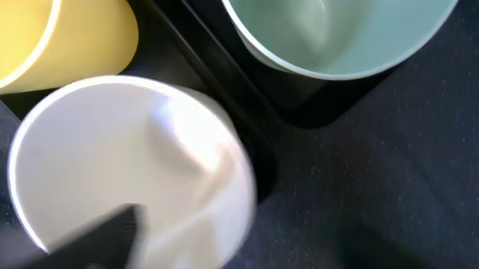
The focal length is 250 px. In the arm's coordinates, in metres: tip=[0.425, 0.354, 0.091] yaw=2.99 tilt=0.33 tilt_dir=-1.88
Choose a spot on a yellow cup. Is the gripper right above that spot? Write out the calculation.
Yellow cup: pixel (69, 38)
Where the gripper would land: (234, 171)
Error right in the picture ≈ -0.057 m
Error up in the picture ≈ 0.067 m
Picture right, in the arm's axes = (cos(yaw), sin(yaw)) = (cos(2.99), sin(2.99)) = (-0.989, 0.151)
Picture up, in the arm's axes = (-sin(yaw), cos(yaw)) = (-0.151, -0.989)
Move = error right × picture right + error up × picture up = -0.057 × (-0.989, 0.151) + 0.067 × (-0.151, -0.989) = (0.046, -0.075) m
New position = tip + move = (0.425, 0.354) + (0.046, -0.075) = (0.471, 0.279) m
Length of the move = √(0.046² + (-0.075)²) = 0.088 m
Lined up (within 0.02 m)? 0.088 ≥ 0.02, so no
